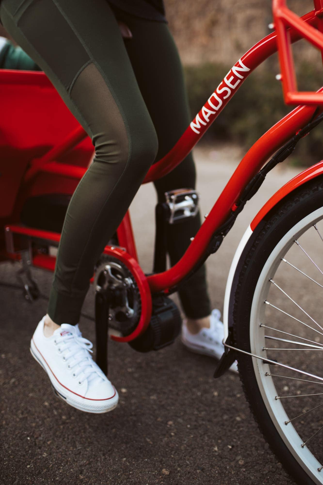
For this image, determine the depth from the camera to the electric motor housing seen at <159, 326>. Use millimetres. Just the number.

1444

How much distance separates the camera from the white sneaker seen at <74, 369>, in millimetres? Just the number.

1346

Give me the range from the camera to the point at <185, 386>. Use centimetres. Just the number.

155

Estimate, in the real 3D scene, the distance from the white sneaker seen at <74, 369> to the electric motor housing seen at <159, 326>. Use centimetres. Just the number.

21

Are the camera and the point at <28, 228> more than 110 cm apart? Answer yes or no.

Yes.

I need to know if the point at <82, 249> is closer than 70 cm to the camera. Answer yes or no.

No.

